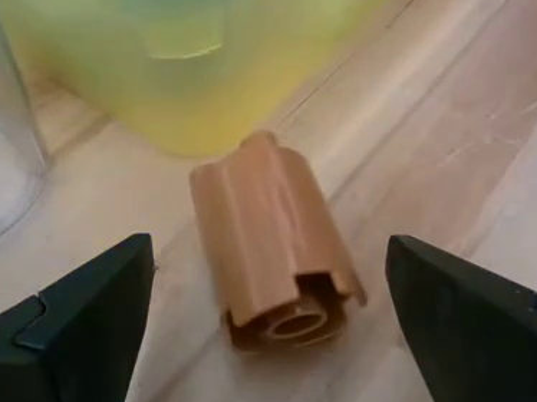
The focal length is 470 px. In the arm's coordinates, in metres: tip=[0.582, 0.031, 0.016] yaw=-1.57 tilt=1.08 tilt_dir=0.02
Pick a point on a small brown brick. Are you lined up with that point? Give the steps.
Small brown brick: pixel (272, 251)
Going straight down, the gripper lands at: (275, 258)
Error right in the picture ≈ -0.001 m
Error up in the picture ≈ -0.006 m
Picture right, in the arm's axes = (cos(yaw), sin(yaw)) = (cos(-1.57), sin(-1.57)) = (0.001, -1.000)
Picture up, in the arm's axes = (-sin(yaw), cos(yaw)) = (1.000, 0.001)
Move = error right * picture right + error up * picture up = -0.001 * (0.001, -1.000) + (-0.006) * (1.000, 0.001) = (-0.006, 0.001) m
Target = tip + move = (0.582, 0.031) + (-0.006, 0.001) = (0.576, 0.032) m
Length of the move = sqrt((-0.006)^2 + 0.001^2) = 0.006 m
Lined up (within 0.02 m)? 0.006 < 0.02, so yes
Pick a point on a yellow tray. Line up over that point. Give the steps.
Yellow tray: pixel (187, 58)
Going straight down, the gripper lands at: (275, 258)
Error right in the picture ≈ -0.021 m
Error up in the picture ≈ 0.044 m
Picture right, in the arm's axes = (cos(yaw), sin(yaw)) = (cos(-1.57), sin(-1.57)) = (0.001, -1.000)
Picture up, in the arm's axes = (-sin(yaw), cos(yaw)) = (1.000, 0.001)
Move = error right * picture right + error up * picture up = -0.021 * (0.001, -1.000) + 0.044 * (1.000, 0.001) = (0.044, 0.021) m
Target = tip + move = (0.582, 0.031) + (0.044, 0.021) = (0.626, 0.052) m
Length of the move = sqrt(0.044^2 + 0.021^2) = 0.049 m
Already lined up (within 0.02 m)? 0.049 >= 0.02, so no
